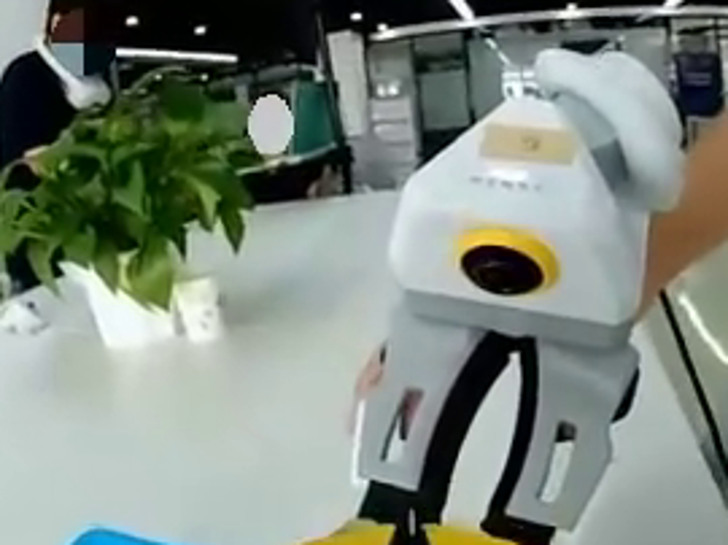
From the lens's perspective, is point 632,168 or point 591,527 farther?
point 591,527

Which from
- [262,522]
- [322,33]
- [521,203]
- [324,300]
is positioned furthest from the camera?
[322,33]

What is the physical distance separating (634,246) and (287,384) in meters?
0.445

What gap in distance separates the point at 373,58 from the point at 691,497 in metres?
5.166

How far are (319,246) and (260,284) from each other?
251mm

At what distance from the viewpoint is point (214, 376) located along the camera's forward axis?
58.6cm

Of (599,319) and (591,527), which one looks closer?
(599,319)

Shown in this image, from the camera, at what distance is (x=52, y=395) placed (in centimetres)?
57.4

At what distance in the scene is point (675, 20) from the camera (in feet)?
15.291

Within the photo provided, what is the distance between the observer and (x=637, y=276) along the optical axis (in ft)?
0.488

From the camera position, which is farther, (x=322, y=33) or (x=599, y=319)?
(x=322, y=33)

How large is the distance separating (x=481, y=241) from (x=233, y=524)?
29.0 cm

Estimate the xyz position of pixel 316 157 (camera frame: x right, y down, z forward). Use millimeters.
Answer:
(-161, -384, 1881)

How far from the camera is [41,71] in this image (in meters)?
1.194

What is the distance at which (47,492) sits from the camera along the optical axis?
1.273 ft

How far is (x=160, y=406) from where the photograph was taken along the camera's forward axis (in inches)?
20.82

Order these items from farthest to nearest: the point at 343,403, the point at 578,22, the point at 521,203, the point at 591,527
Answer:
1. the point at 578,22
2. the point at 343,403
3. the point at 591,527
4. the point at 521,203

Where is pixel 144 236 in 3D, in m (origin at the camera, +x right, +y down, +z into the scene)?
(-0.253, -0.041, 0.619)

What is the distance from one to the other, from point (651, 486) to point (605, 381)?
0.676 feet

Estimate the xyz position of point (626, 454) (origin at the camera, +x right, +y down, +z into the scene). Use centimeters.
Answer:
(18.0, 12.7, 34.8)

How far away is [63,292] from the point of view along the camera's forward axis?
108.2 centimetres

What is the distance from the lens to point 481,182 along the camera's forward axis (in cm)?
14.1

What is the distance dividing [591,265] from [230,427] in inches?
15.77
